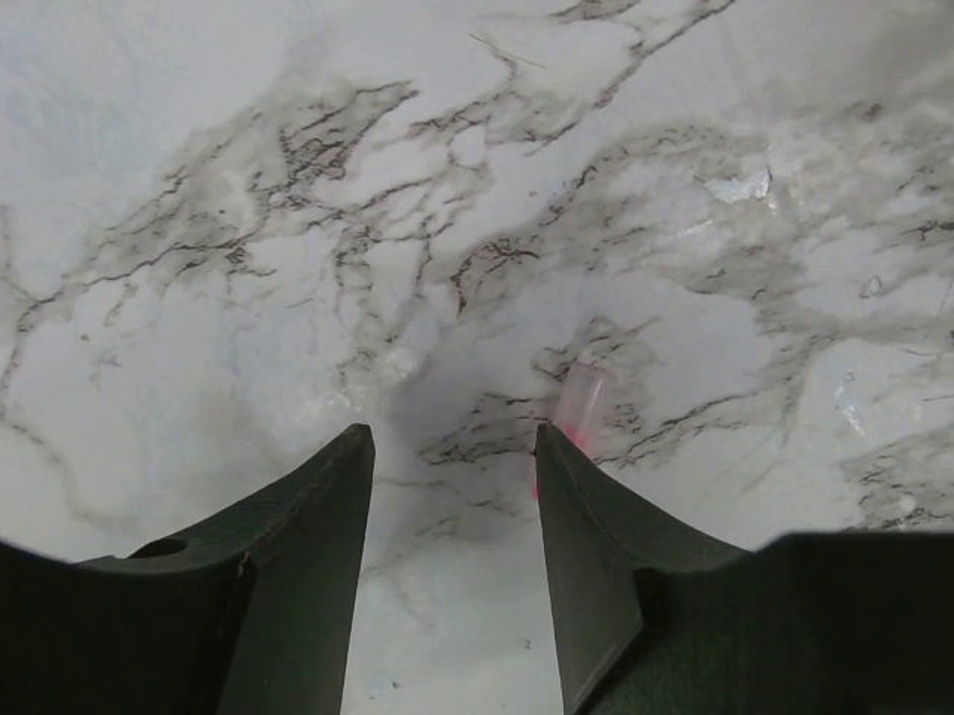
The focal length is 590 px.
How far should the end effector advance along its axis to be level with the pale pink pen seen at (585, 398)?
1.6 cm from the fingertips.
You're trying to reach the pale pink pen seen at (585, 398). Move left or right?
Pretty sure it's right.
